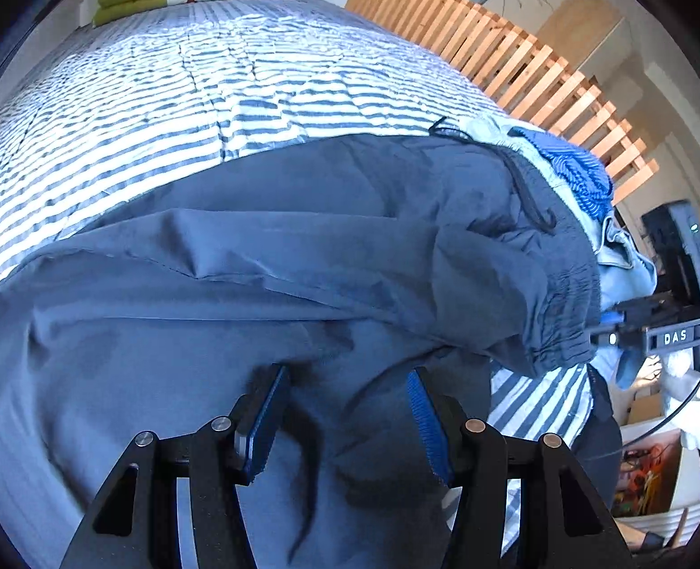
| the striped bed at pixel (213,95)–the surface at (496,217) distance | 333 mm |
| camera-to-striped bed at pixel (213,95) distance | 240 mm |
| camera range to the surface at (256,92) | 261 mm |
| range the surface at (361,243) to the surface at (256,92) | 256 mm |
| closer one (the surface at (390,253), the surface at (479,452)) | the surface at (479,452) |
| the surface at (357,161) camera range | 232 mm |
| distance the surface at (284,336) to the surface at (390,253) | 80 mm |
